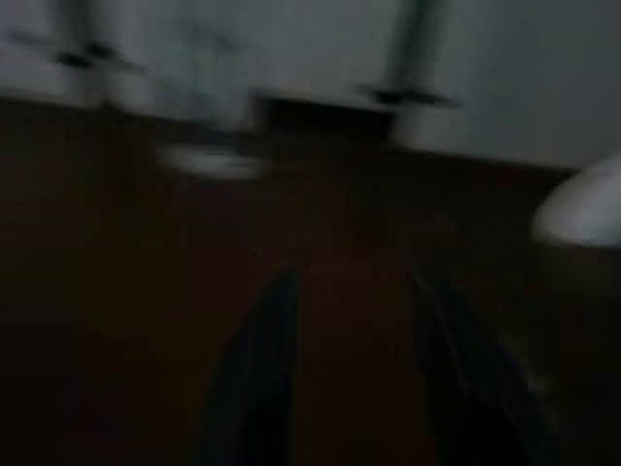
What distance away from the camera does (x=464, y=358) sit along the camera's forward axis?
0.221 ft

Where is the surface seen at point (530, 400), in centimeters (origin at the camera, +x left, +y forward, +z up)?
(-3.6, 6.4, -2.8)

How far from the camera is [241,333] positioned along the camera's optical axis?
0.08 meters

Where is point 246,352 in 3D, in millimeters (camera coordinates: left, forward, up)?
(11, 69, -22)

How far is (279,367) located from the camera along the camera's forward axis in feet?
0.22

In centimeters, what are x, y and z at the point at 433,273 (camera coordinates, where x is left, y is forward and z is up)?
(-2.8, 9.1, -1.0)

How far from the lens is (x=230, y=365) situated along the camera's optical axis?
0.221 ft

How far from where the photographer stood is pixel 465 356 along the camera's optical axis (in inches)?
2.67

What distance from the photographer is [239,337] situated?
0.08 m

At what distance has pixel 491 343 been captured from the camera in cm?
7.3

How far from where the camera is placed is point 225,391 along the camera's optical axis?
2.49 inches

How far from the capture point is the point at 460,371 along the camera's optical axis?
0.07 meters
